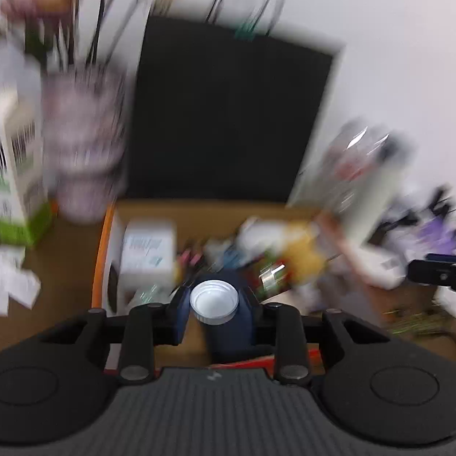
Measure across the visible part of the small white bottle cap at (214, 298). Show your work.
Real size ≈ 2.6 cm
Opposite edges: (214, 280), (214, 325)
Size in the image = 325 − 280 = 45 px
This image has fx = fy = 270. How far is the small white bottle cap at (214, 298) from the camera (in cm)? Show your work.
Distance = focal length × real size / size in the image = 270 × 2.6 / 45 = 15.6 cm
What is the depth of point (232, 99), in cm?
31.9
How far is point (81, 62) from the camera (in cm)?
25.8
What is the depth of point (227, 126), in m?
0.34
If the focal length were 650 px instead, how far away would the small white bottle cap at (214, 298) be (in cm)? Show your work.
Distance = focal length × real size / size in the image = 650 × 2.6 / 45 = 37.6 cm
